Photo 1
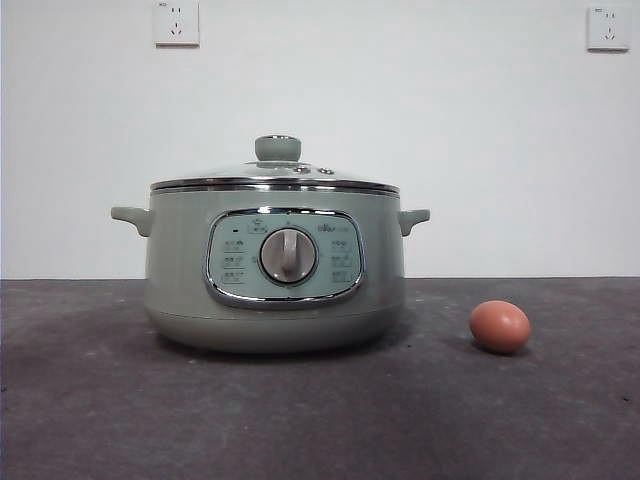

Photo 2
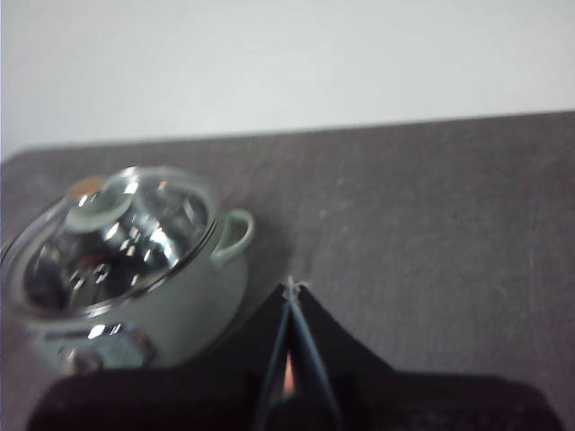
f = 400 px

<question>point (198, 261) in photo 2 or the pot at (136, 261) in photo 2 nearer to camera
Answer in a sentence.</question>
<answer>Pretty sure it's point (198, 261) in photo 2.</answer>
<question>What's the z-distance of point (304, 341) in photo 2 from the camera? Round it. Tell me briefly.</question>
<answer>Somewhere near 4 inches.</answer>
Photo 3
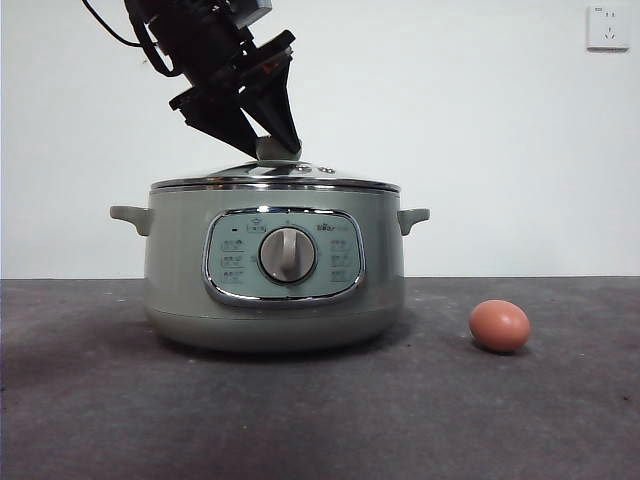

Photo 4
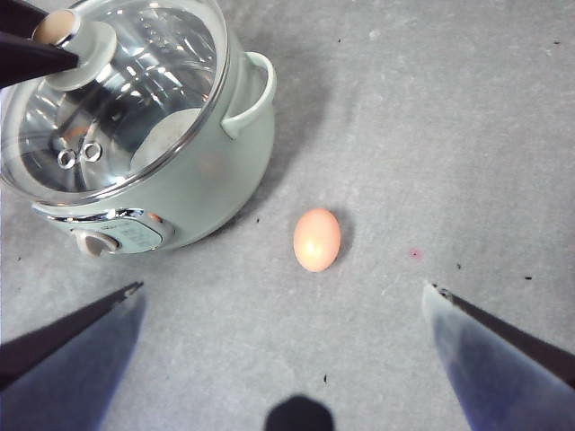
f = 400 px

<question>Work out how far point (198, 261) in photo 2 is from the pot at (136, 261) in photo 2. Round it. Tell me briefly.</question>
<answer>Around 7 inches, point to point.</answer>
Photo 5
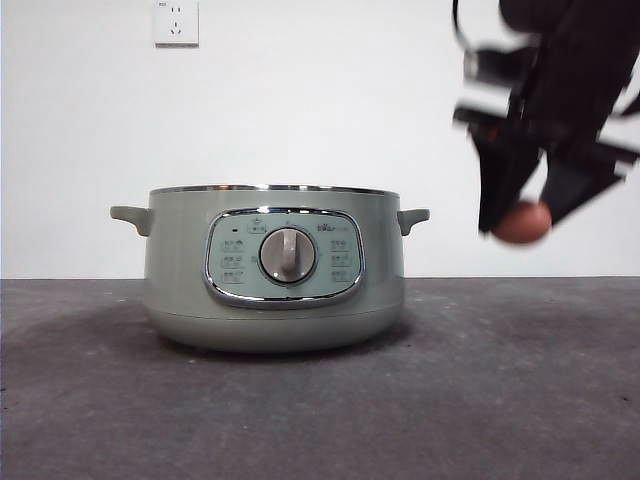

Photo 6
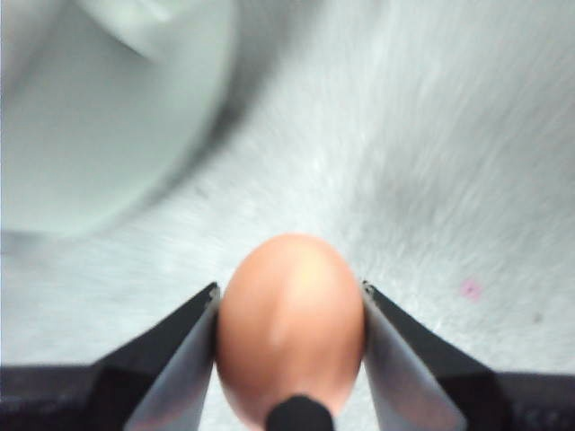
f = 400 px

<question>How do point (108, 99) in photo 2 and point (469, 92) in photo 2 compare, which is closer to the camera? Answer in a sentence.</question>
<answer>Point (469, 92) in photo 2 is closer to the camera.</answer>
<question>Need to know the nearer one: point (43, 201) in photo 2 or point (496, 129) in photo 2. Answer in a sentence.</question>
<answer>Point (496, 129) in photo 2 is in front.</answer>
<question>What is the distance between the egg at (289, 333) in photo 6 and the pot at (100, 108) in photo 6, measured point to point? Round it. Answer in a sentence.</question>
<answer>I get 4 inches.</answer>
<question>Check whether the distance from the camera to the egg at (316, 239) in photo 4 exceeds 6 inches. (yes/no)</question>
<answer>Yes</answer>
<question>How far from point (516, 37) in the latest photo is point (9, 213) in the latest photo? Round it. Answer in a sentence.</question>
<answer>I get 10 inches.</answer>
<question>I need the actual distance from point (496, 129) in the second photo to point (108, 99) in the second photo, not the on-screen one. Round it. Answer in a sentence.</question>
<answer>That's roughly 30 inches.</answer>
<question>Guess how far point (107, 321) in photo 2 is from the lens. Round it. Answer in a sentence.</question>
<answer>It's 14 inches away.</answer>
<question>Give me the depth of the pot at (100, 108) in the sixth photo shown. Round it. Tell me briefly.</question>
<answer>Roughly 5 inches.</answer>
